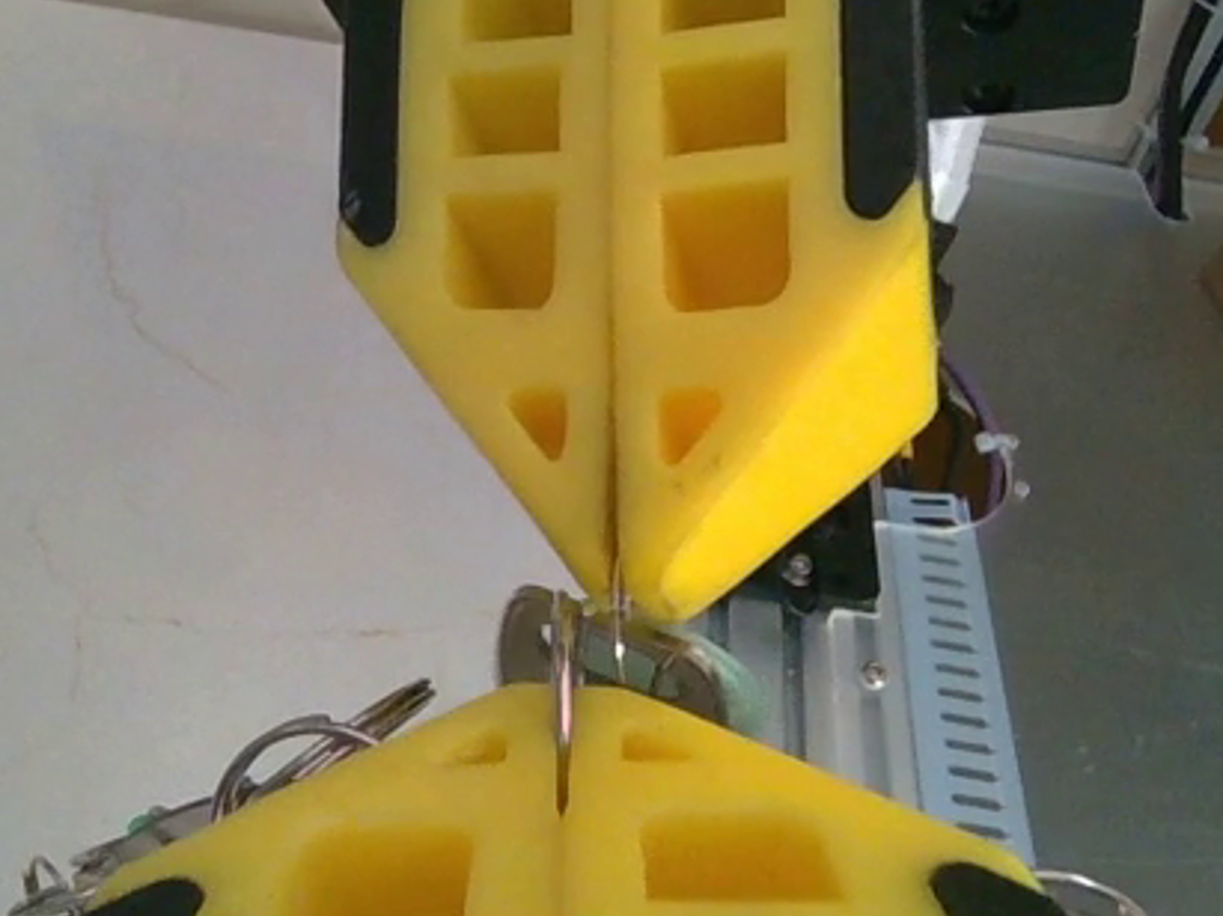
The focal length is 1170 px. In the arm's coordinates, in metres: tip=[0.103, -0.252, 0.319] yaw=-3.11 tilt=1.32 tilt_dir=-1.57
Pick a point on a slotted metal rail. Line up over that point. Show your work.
Slotted metal rail: pixel (950, 629)
Spot straight below the gripper: below the picture
Gap right in the picture ≈ 0.190 m
Gap up in the picture ≈ 0.235 m
Picture right, in the arm's axes = (cos(yaw), sin(yaw)) = (cos(-3.11), sin(-3.11)) = (-1.000, -0.032)
Picture up, in the arm's axes = (-sin(yaw), cos(yaw)) = (0.032, -1.000)
Move = gap right · picture right + gap up · picture up = 0.190 · (-1.000, -0.032) + 0.235 · (0.032, -1.000) = (-0.182, -0.241) m
New position = tip + move = (0.103, -0.252) + (-0.182, -0.241) = (-0.079, -0.493) m
Length of the move = √((-0.182)² + (-0.241)²) = 0.302 m
Lined up before the move (within 0.02 m)? 0.302 ≥ 0.02, so no
